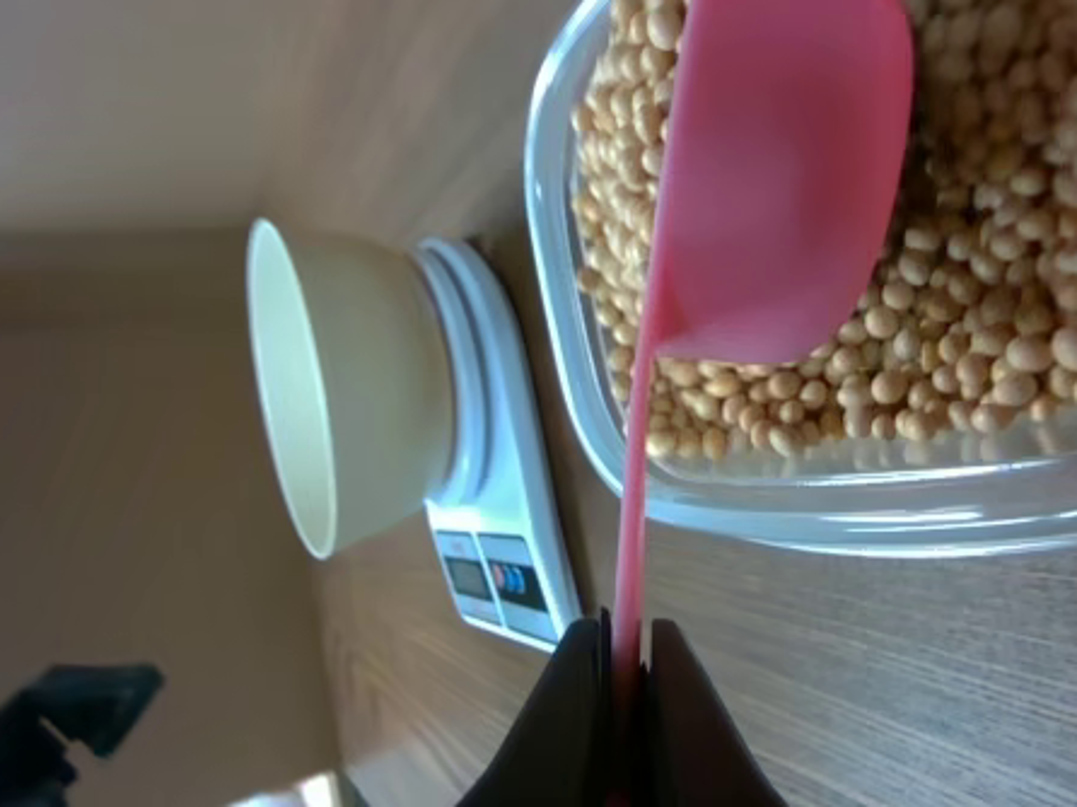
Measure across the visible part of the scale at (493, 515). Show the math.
True size ≈ 21.4 cm
Opposite edges: (434, 239), (520, 640)
Size in pixels = √((520 - 434)² + (640 - 239)²) = 410 px
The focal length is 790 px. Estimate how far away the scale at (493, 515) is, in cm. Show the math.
Distance = focal length × true size / size in pixels = 790 × 21.4 / 410 = 41.2 cm
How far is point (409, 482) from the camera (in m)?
0.36
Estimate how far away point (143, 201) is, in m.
0.96
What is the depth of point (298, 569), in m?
1.10
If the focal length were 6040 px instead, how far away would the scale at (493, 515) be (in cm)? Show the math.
Distance = focal length × true size / size in pixels = 6040 × 21.4 / 410 = 315.3 cm
